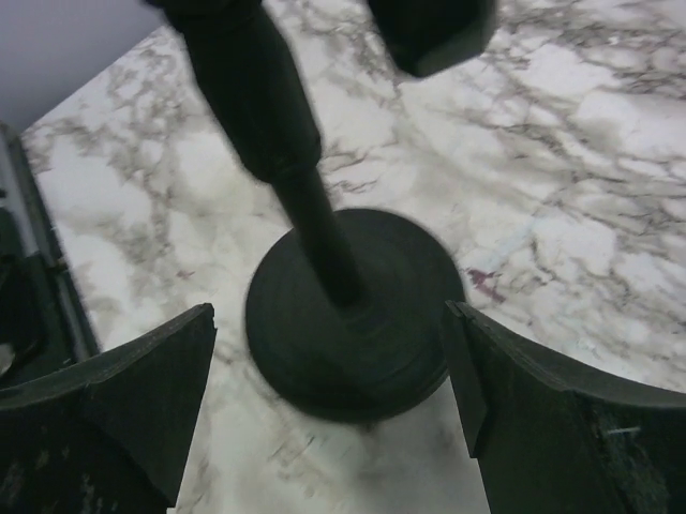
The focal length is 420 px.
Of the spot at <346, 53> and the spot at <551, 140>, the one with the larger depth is the spot at <346, 53>.
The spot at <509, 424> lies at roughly 9 centimetres from the camera.
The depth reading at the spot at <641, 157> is 23 centimetres.
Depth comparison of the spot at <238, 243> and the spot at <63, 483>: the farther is the spot at <238, 243>.
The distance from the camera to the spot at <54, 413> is 7 centimetres.
